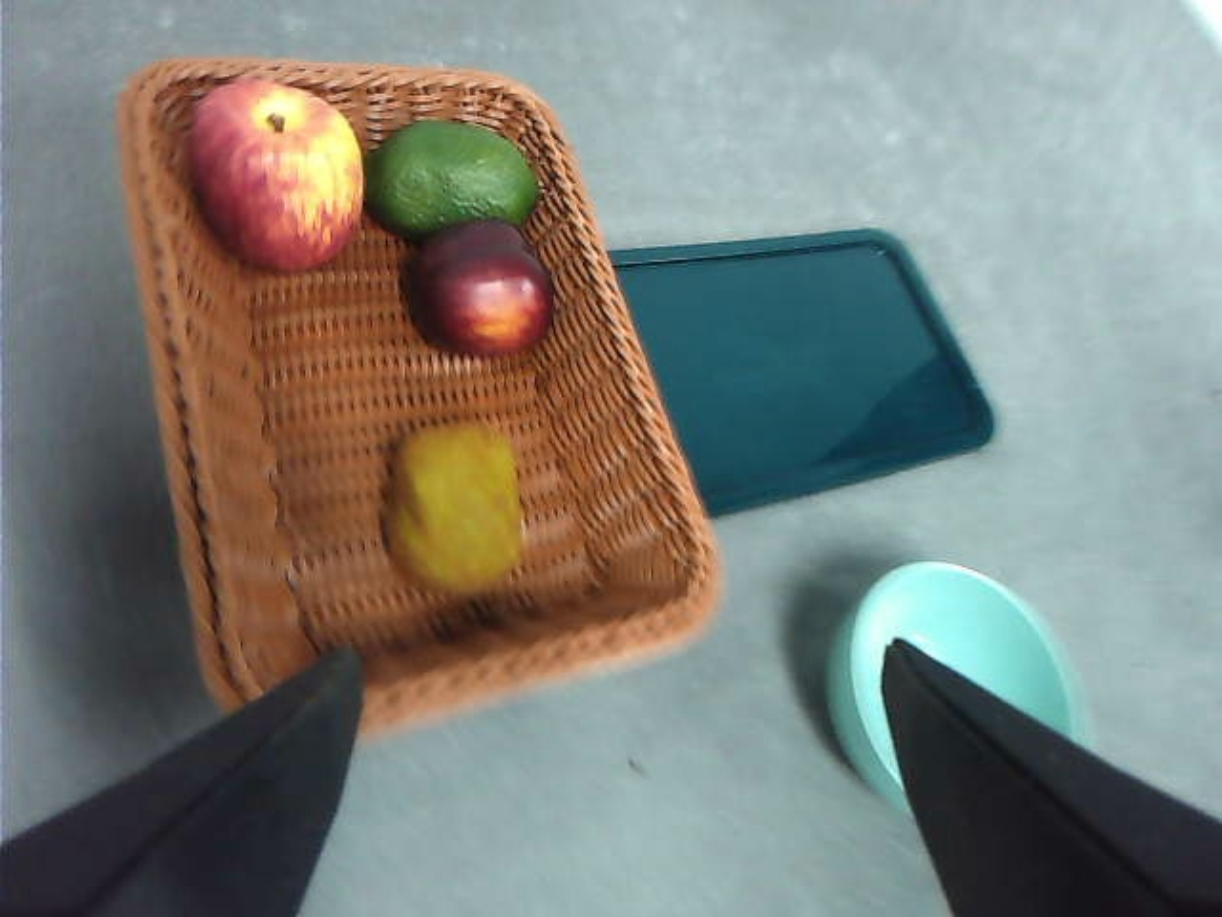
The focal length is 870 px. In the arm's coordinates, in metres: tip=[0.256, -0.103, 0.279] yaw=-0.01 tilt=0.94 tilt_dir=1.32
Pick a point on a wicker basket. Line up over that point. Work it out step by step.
Wicker basket: at (212, 497)
Going straight down, the gripper lands at: (416, 872)
Gap right in the image ≈ -0.092 m
Gap up in the image ≈ 0.108 m
Image right, in the arm's axes = (cos(yaw), sin(yaw)) = (cos(-0.01), sin(-0.01)) = (1.000, -0.010)
Image up, in the arm's axes = (-sin(yaw), cos(yaw)) = (0.010, 1.000)
Move = gap right × image right + gap up × image up = -0.092 × (1.000, -0.010) + 0.108 × (0.010, 1.000) = (-0.091, 0.109) m
Target = tip + move = (0.256, -0.103) + (-0.091, 0.109) = (0.165, 0.006) m
Length of the move = √((-0.091)² + 0.109²) = 0.142 m
Already lined up (within 0.02 m)? 0.142 ≥ 0.02, so no
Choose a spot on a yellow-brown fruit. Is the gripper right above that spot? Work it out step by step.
Yellow-brown fruit: at (455, 505)
Going straight down, the gripper lands at: (416, 872)
Gap right in the image ≈ -0.009 m, after correcting for the viewing angle (in raw pixels, the point is right of the landing spot)
Gap up in the image ≈ 0.121 m
Image right, in the arm's axes = (cos(yaw), sin(yaw)) = (cos(-0.01), sin(-0.01)) = (1.000, -0.010)
Image up, in the arm's axes = (-sin(yaw), cos(yaw)) = (0.010, 1.000)
Move = gap right × image right + gap up × image up = -0.009 × (1.000, -0.010) + 0.121 × (0.010, 1.000) = (-0.008, 0.121) m
Target = tip + move = (0.256, -0.103) + (-0.008, 0.121) = (0.248, 0.018) m
Length of the move = √((-0.008)² + 0.121²) = 0.121 m
Lined up (within 0.02 m)? 0.121 ≥ 0.02, so no
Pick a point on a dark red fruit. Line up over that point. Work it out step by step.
Dark red fruit: at (482, 287)
Going straight down, the gripper lands at: (416, 872)
Gap right in the image ≈ -0.009 m, after correcting for the viewing angle (in raw pixels, the point is right of the landing spot)
Gap up in the image ≈ 0.222 m
Image right, in the arm's axes = (cos(yaw), sin(yaw)) = (cos(-0.01), sin(-0.01)) = (1.000, -0.010)
Image up, in the arm's axes = (-sin(yaw), cos(yaw)) = (0.010, 1.000)
Move = gap right × image right + gap up × image up = -0.009 × (1.000, -0.010) + 0.222 × (0.010, 1.000) = (-0.007, 0.222) m
Target = tip + move = (0.256, -0.103) + (-0.007, 0.222) = (0.249, 0.119) m
Length of the move = √((-0.007)² + 0.222²) = 0.222 m
Already lined up (within 0.02 m)? 0.222 ≥ 0.02, so no
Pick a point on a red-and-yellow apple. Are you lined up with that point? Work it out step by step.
Red-and-yellow apple: at (277, 170)
Going straight down, the gripper lands at: (416, 872)
Gap right in the image ≈ -0.096 m
Gap up in the image ≈ 0.244 m
Image right, in the arm's axes = (cos(yaw), sin(yaw)) = (cos(-0.01), sin(-0.01)) = (1.000, -0.010)
Image up, in the arm's axes = (-sin(yaw), cos(yaw)) = (0.010, 1.000)
Move = gap right × image right + gap up × image up = -0.096 × (1.000, -0.010) + 0.244 × (0.010, 1.000) = (-0.094, 0.245) m
Target = tip + move = (0.256, -0.103) + (-0.094, 0.245) = (0.162, 0.142) m
Length of the move = √((-0.094)² + 0.245²) = 0.262 m
Lined up (within 0.02 m)? 0.262 ≥ 0.02, so no
